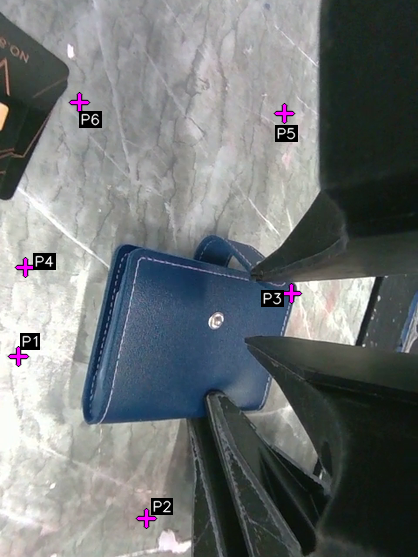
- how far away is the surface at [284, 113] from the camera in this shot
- About 208 millimeters.
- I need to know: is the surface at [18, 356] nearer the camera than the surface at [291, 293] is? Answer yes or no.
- Yes.
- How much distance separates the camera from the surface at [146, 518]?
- About 193 millimeters.
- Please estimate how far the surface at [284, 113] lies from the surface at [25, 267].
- About 154 millimeters.
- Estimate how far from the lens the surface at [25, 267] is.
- About 140 millimeters.
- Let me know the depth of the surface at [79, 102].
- About 144 millimeters.
